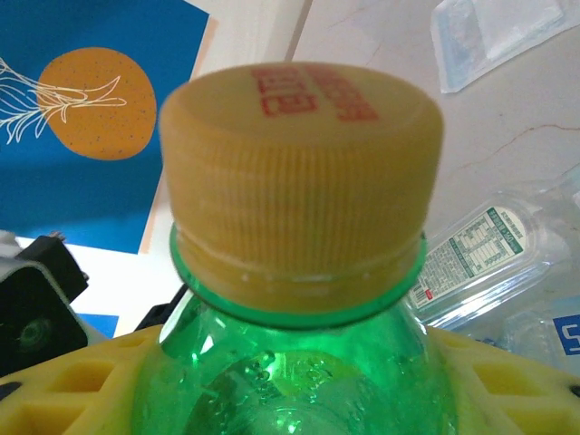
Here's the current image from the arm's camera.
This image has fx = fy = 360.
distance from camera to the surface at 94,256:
57.9 centimetres.
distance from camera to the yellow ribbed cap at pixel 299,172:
5.3 centimetres.
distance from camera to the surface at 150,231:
61.2 centimetres.
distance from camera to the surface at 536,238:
17.4 centimetres.
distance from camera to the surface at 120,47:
50.6 centimetres.
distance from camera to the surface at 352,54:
43.1 centimetres.
